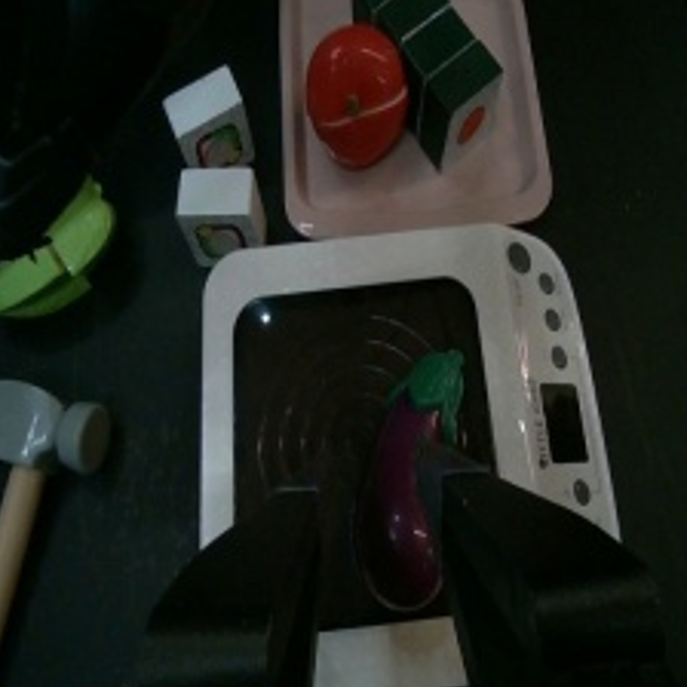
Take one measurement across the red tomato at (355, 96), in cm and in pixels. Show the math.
Real span ≈ 5.7 cm
Edge pixels: (308, 96), (409, 96)
Span in pixels = 409 - 308 = 101 px
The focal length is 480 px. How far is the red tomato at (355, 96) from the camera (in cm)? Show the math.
Distance = focal length · real span / span in pixels = 480 · 5.7 / 101 = 27.1 cm
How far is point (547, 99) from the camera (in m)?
0.302
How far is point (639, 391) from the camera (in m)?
0.255
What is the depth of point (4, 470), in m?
0.247
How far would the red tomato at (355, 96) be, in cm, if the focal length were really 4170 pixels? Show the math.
Distance = focal length · real span / span in pixels = 4170 · 5.7 / 101 = 235.3 cm
